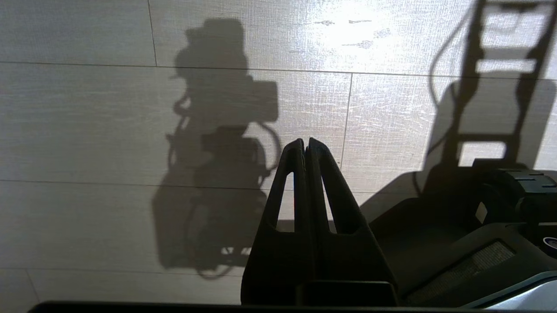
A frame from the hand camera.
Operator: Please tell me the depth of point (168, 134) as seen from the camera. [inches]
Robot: It's about 17.9 in away.
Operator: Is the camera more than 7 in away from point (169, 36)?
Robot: Yes
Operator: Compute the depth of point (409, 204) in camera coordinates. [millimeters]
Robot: Its depth is about 490 mm.
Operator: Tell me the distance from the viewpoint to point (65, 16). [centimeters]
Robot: The camera is 39.5 cm from point (65, 16).
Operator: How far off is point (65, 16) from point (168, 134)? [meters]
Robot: About 0.206 m apart.
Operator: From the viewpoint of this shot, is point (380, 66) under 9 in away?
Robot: No
